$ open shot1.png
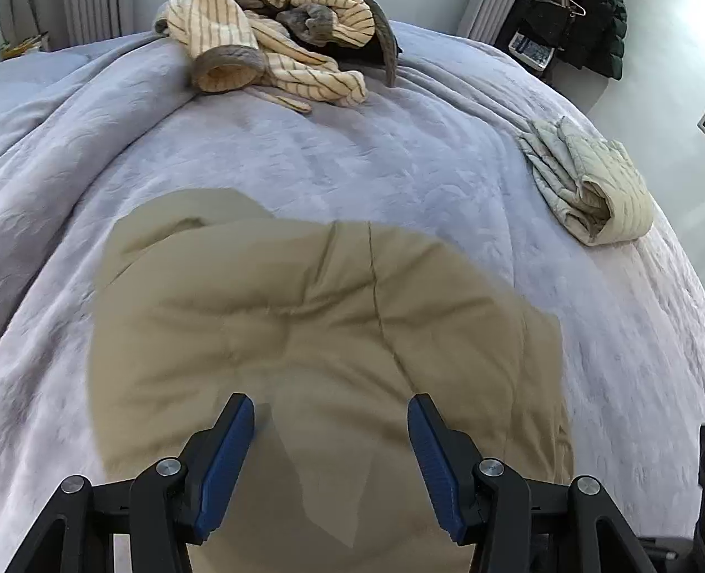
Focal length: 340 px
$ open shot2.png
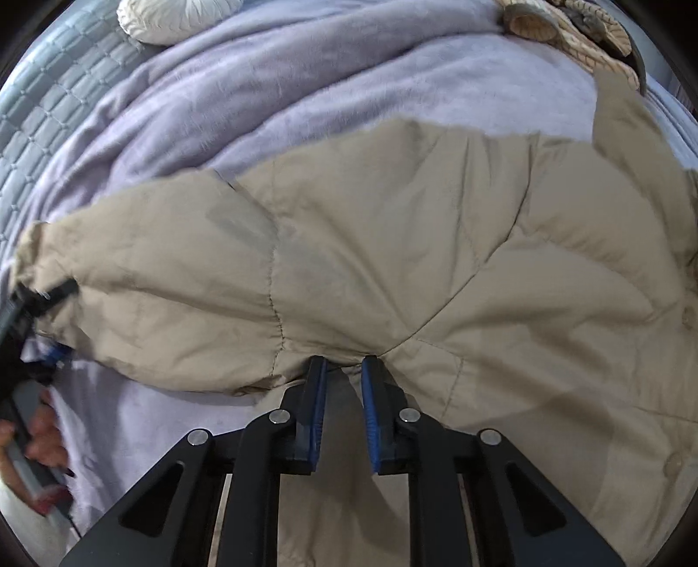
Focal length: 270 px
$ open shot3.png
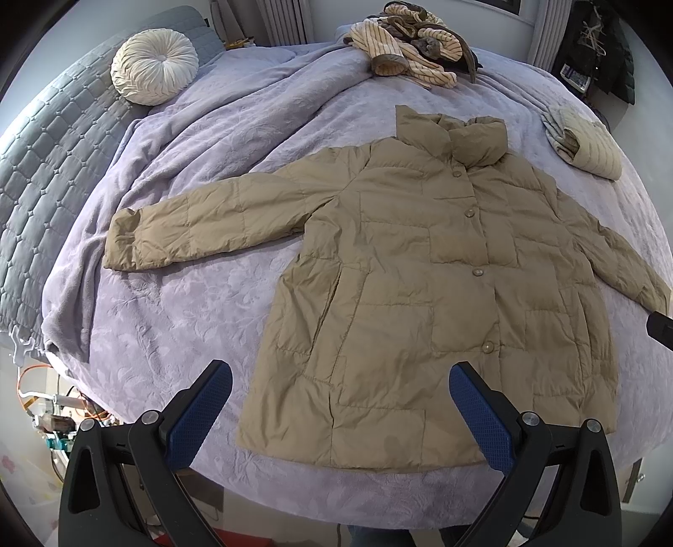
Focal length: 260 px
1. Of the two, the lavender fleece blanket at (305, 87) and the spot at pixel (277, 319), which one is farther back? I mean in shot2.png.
the lavender fleece blanket at (305, 87)
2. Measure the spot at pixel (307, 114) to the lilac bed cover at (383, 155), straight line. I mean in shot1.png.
roughly 14.2 centimetres
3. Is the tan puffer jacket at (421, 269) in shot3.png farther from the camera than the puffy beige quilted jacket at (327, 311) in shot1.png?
yes
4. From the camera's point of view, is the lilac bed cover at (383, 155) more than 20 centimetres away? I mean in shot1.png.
yes
